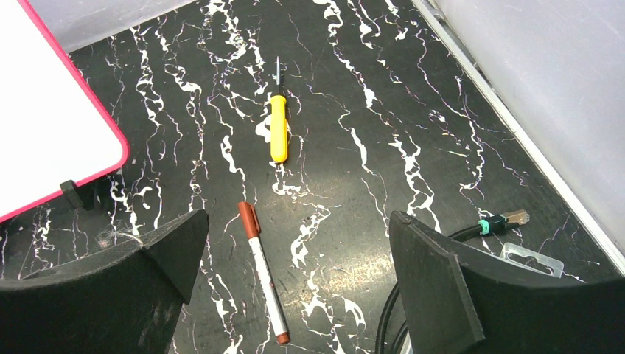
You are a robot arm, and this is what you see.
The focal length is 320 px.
Is the pen at (246, 209) left or right of the robot hand?
To bring the tool in line with the pen at (246, 209), nudge it left.
How far should I advance the hand so its fingertips are level with the pen at (246, 209)? Round it.
Moving straight along its axis, the tool tip reaches the level of the pen at (246, 209) after 11 cm.
